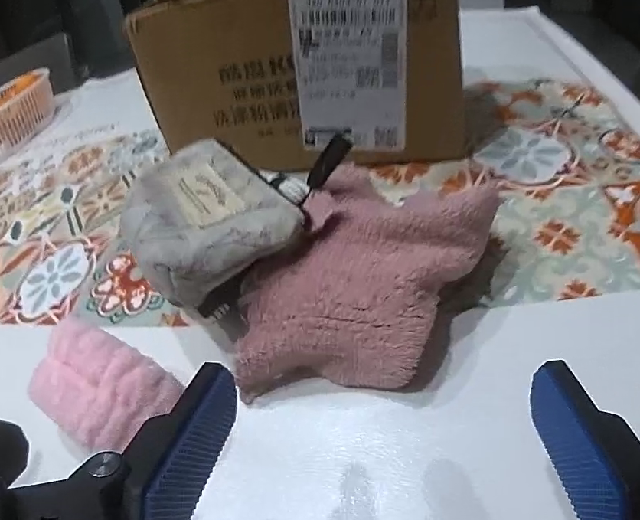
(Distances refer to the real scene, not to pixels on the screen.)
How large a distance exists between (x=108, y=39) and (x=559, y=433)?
87.19 inches

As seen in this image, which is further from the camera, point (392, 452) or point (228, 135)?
point (228, 135)

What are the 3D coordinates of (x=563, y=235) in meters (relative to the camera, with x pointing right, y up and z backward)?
(0.145, 0.014, -0.256)

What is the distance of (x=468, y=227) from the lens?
22.0cm

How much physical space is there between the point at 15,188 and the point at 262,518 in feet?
1.74

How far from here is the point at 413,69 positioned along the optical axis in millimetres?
289

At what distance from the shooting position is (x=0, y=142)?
0.60 metres

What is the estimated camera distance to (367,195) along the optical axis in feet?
0.84

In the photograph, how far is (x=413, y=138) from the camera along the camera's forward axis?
1.072 feet

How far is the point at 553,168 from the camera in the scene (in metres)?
0.31

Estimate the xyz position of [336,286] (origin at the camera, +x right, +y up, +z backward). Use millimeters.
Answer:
(7, -12, -210)

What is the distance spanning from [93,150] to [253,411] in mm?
442

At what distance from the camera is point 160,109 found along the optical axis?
0.34 m

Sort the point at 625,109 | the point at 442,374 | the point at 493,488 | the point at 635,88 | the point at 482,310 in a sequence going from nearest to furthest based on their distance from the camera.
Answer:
the point at 493,488 → the point at 442,374 → the point at 482,310 → the point at 625,109 → the point at 635,88

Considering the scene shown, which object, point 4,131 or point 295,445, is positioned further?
point 4,131

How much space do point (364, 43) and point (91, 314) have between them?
25.6 centimetres

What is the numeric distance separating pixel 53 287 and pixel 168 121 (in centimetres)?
15.9

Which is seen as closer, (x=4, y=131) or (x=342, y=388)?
(x=342, y=388)

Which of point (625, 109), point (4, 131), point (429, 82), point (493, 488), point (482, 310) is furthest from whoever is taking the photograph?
point (4, 131)

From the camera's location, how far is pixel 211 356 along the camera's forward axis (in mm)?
249

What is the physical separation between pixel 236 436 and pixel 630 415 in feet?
0.59

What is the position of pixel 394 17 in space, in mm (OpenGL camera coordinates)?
(43, 151, -265)

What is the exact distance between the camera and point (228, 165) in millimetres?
254
